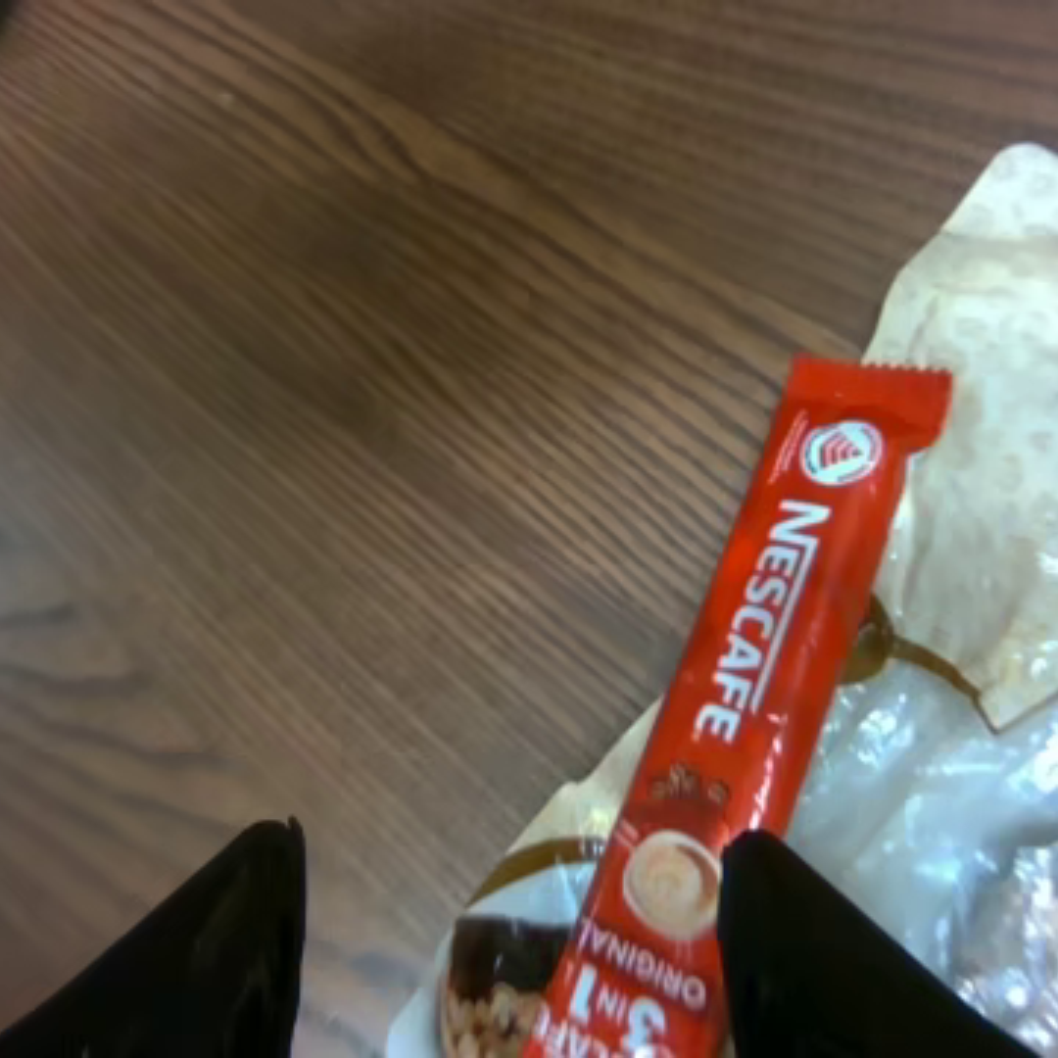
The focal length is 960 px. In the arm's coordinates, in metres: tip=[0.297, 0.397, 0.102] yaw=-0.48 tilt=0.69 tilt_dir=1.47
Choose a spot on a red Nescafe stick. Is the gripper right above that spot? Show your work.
Red Nescafe stick: at (636, 988)
Going straight down, the gripper lands at: (654, 807)
Error right in the image ≈ -0.003 m
Error up in the image ≈ -0.031 m
Image right, in the arm's axes = (cos(yaw), sin(yaw)) = (cos(-0.48), sin(-0.48)) = (0.887, -0.462)
Image up, in the arm's axes = (-sin(yaw), cos(yaw)) = (0.462, 0.887)
Move = error right * image right + error up * image up = -0.003 * (0.887, -0.462) + (-0.031) * (0.462, 0.887) = (-0.017, -0.026) m
New position = tip + move = (0.297, 0.397) + (-0.017, -0.026) = (0.280, 0.371) m
Distance to move = sqrt((-0.017)^2 + (-0.026)^2) = 0.031 m
Lined up (within 0.02 m)? 0.031 >= 0.02, so no
